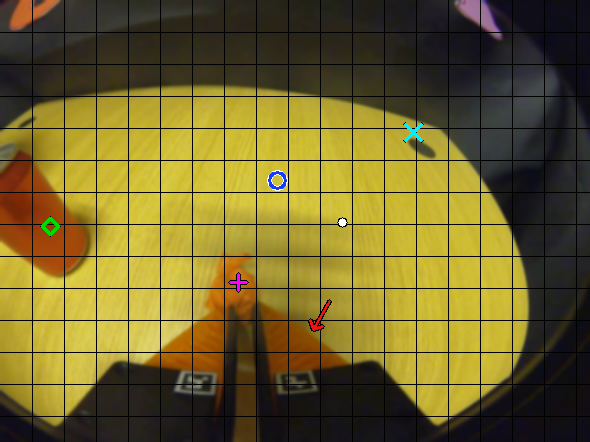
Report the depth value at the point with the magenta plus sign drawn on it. about 15.3 centimetres
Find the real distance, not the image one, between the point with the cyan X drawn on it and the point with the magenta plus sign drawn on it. about 43.9 centimetres
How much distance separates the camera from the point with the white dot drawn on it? about 21.7 centimetres
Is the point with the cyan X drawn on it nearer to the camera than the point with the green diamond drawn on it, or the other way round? the point with the green diamond drawn on it
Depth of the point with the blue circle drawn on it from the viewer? about 23.4 centimetres
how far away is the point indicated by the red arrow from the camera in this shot about 15.4 centimetres
